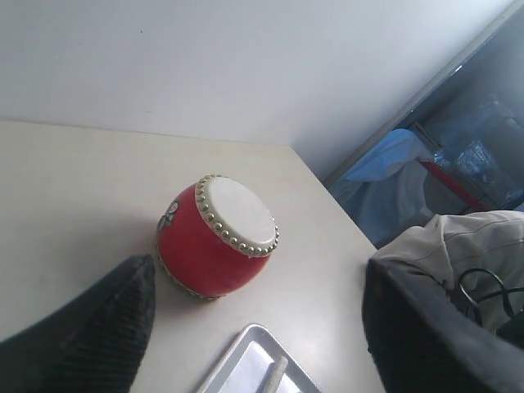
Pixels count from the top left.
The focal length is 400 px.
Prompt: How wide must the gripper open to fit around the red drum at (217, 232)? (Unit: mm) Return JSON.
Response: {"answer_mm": 145}

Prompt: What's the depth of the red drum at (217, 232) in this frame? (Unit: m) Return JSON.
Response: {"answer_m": 0.434}

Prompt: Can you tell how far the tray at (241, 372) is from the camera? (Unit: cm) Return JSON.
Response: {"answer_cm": 45.2}

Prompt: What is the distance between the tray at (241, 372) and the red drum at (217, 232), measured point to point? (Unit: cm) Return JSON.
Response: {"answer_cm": 16.0}

